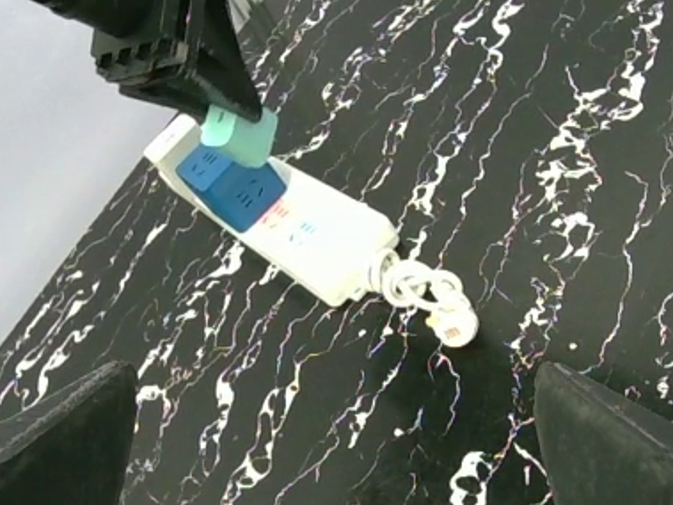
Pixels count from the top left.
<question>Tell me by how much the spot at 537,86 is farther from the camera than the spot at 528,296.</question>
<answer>The spot at 537,86 is 12.5 centimetres farther back.</answer>
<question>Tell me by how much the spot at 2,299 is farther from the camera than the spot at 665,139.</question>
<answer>The spot at 2,299 is 28.6 centimetres farther back.</answer>
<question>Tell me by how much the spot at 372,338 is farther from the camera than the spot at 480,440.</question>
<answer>The spot at 372,338 is 8.7 centimetres farther back.</answer>
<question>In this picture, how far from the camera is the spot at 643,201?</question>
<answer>The camera is 48.3 centimetres from the spot at 643,201.</answer>
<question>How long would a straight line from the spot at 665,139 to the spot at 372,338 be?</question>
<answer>About 25.8 centimetres, straight-line.</answer>
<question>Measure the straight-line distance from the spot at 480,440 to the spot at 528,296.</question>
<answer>Straight line: 10.9 centimetres.</answer>
